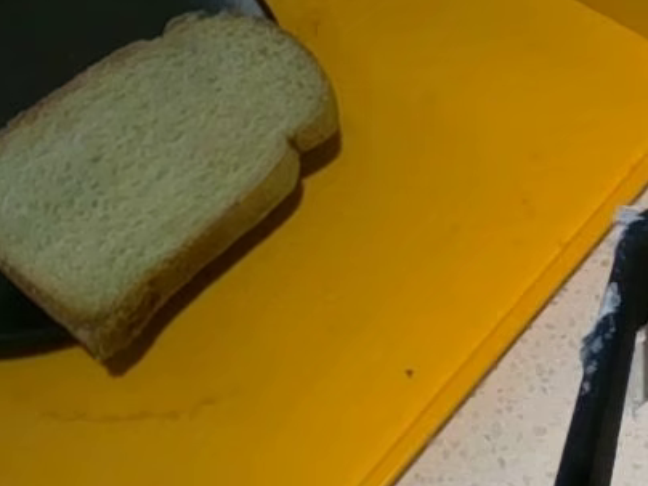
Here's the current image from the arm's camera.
the point at <387, 225> depth estimate: 41.3 centimeters.
the point at <387, 225> distance from the point at <23, 441>: 14.7 centimeters.
measured depth of the yellow tray at <472, 220>: 40.6 centimeters.
nearer item, the point at <100, 24> vs the point at <157, 318>: The point at <157, 318>.
the point at <23, 441> distance from lens: 39.8 centimeters.
the point at <586, 207> depth from viewpoint: 39.9 centimeters.
the point at <541, 292> observed depth: 37.4 centimeters.
